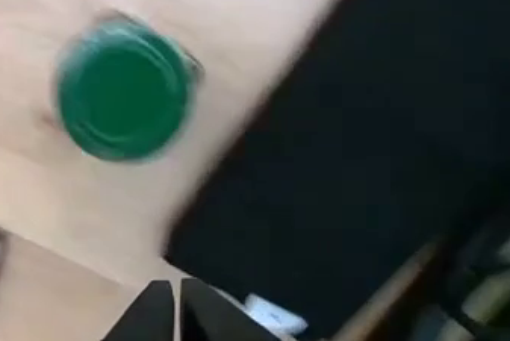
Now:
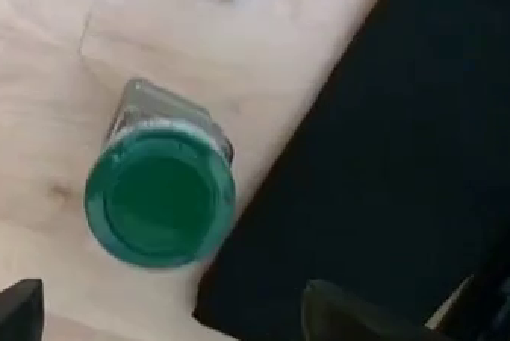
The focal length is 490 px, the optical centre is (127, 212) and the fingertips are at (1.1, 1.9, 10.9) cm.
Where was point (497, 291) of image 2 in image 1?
[454, 255]
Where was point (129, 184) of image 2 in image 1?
[96, 75]
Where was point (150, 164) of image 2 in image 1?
[115, 56]
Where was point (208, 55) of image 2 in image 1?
[200, 2]
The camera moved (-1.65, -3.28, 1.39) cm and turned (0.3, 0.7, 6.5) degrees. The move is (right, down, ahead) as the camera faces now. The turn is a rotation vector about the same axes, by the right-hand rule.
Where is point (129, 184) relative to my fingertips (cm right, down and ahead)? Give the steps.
Same point in image 1: (96, 75)
Lens distortion: small
Corrected for the turn = (96, 75) rotated by (-0.3, -0.7, -6.5) degrees = (75, 82)
Disparity in y = 82 - 184 = -102 px
Pixels from centre = 82 - 212 = -130 px
Depth = (focal length * move down - pixels from centre * move ahead) / disparity = (490 * (-3.28) - (-130) * 1.39) / (-102) = (-1607.2 - (-180.7)) / (-102) = -1426.5 / (-102) = 14.0 cm
Right of the camera = (x - centre x) * depth / focal length = (129 - 127) * 14.0 / 490 = 0.1 cm
Down from the camera = (y - centre y) * depth / focal length = (184 - 212) * 14.0 / 490 = -0.8 cm
From the fingertips = (right, down, depth) - fingertips = (0.1, -0.8, 14.0) - (1.1, 1.9, 10.9) = (-1.0, -2.7, 3.1) cm
Is that point where the fingertips would close? no
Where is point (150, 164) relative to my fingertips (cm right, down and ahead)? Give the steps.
Same point in image 1: (115, 56)
Lens distortion: small
Corrected for the turn = (115, 56) rotated by (-0.3, -0.7, -6.5) degrees = (92, 61)
Disparity in y = 61 - 164 = -103 px
Pixels from centre = 61 - 212 = -151 px
Depth = (focal length * move down - pixels from centre * move ahead) / disparity = (490 * (-3.28) - (-151) * 1.39) / (-103) = (-1607.2 - (-209.89)) / (-103) = -1397.31 / (-103) = 13.6 cm
Right of the camera = (x - centre x) * depth / focal length = (150 - 127) * 13.6 / 490 = 0.6 cm
Down from the camera = (y - centre y) * depth / focal length = (164 - 212) * 13.6 / 490 = -1.3 cm
From the fingertips = (right, down, depth) - fingertips = (0.6, -1.3, 13.6) - (1.1, 1.9, 10.9) = (-0.5, -3.2, 2.7) cm
Is that point where the fingertips would close? no
